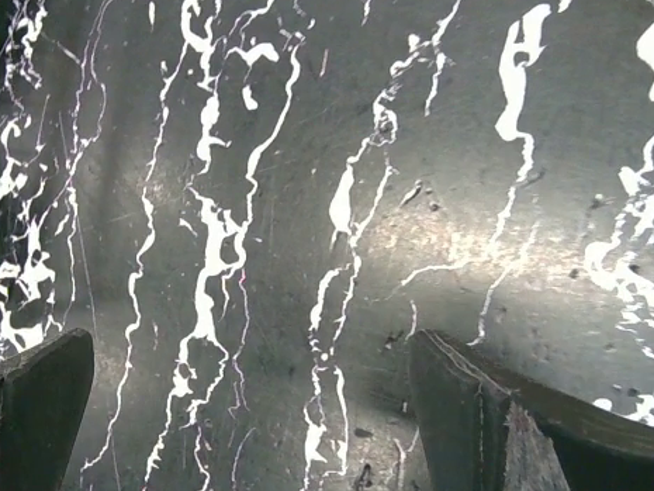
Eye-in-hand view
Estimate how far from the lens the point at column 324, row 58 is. 24.1 cm
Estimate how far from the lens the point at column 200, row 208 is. 24.9 cm
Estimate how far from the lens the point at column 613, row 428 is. 8.0 cm
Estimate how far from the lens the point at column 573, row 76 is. 21.7 cm
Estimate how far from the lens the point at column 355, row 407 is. 22.4 cm
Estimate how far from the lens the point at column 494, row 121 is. 22.2 cm
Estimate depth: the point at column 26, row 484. 10.0 cm
